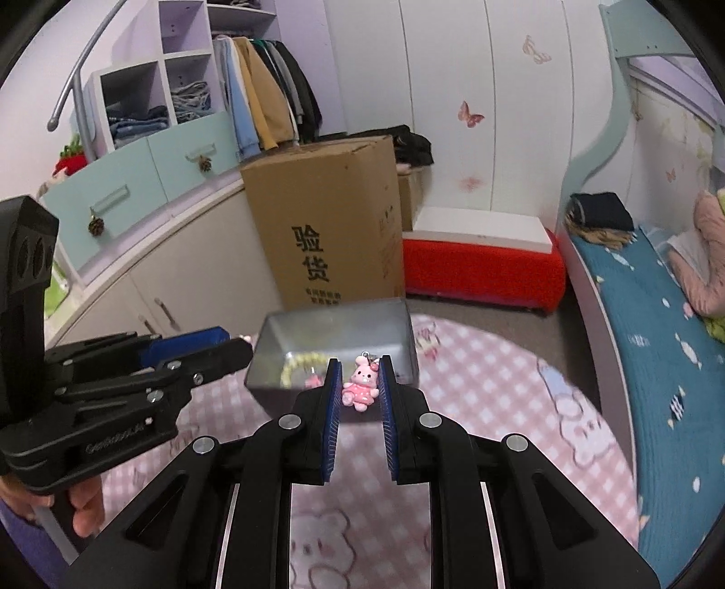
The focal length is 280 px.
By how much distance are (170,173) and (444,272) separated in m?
1.16

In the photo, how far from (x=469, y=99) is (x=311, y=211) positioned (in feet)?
3.08

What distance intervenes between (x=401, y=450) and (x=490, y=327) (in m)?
1.29

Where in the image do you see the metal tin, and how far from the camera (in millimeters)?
[335,335], 300 millimeters

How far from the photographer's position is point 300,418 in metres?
0.08

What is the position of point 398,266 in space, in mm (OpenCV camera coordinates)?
(164, -143, 1127)

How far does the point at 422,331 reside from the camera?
32.0 centimetres

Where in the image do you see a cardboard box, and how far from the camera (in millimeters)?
(326,218), 820 millimeters

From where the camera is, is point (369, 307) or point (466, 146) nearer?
point (369, 307)

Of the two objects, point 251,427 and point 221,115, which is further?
point 221,115

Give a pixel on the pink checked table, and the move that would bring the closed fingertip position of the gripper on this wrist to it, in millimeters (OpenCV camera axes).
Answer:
(489,390), offset (129, 51, 116)

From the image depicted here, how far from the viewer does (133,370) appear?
0.399ft

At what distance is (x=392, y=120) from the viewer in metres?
1.17

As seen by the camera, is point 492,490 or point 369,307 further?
point 369,307

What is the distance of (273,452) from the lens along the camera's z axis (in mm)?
65

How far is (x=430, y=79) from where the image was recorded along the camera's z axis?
0.96m

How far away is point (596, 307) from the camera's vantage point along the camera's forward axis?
697mm

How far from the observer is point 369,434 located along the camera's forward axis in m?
0.23

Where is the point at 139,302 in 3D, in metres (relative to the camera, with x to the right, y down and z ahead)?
(-0.579, 0.002, 0.581)

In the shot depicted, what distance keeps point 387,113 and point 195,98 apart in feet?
2.90
